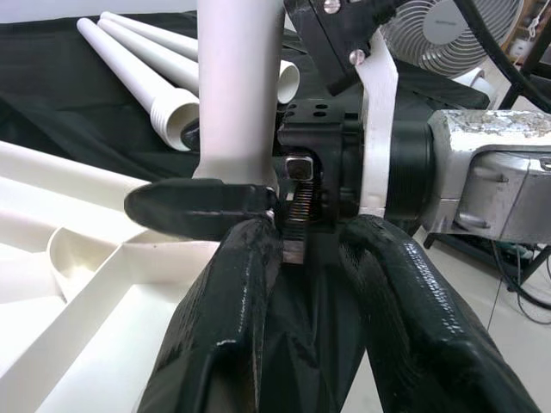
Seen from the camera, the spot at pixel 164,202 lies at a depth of one hundred twenty-eight millimetres.
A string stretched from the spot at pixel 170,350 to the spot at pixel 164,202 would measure seventy-seven millimetres.
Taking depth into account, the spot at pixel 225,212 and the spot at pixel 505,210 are ninety-nine millimetres apart.
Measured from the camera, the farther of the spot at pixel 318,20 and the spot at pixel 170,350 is the spot at pixel 318,20.
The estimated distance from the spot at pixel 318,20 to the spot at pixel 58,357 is one hundred fifty-two millimetres.
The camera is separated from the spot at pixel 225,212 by one hundred twenty-three millimetres.
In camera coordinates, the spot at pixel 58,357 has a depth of one hundred thirty-three millimetres.
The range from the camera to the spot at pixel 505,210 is one hundred twenty-five millimetres.
